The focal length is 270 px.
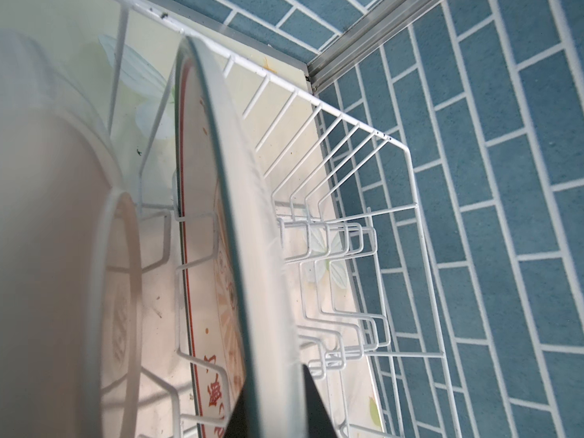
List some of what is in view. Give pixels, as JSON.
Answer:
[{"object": "round plate", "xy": [245, 223]}]

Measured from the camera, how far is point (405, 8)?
1.202 ft

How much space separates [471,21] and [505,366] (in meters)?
0.386

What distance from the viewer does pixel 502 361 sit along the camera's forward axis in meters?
0.332

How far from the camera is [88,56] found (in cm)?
19.6

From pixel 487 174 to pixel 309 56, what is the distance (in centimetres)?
29.2

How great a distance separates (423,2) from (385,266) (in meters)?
0.335

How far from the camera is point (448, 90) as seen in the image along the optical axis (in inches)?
14.03

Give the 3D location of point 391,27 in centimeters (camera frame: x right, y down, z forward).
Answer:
(13.6, -24.7, 38.6)

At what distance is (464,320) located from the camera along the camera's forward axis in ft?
1.169

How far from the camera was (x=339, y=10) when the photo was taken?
1.188 ft

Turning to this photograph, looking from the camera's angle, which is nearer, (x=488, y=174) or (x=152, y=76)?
(x=152, y=76)

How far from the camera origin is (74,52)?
19.1 cm

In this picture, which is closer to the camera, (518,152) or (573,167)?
(573,167)

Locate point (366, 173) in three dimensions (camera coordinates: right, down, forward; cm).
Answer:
(11.7, -6.6, 43.6)

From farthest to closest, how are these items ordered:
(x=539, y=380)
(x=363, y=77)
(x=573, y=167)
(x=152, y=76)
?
(x=363, y=77), (x=539, y=380), (x=573, y=167), (x=152, y=76)

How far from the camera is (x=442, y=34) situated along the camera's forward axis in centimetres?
35.9

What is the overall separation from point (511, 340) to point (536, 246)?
0.107 metres
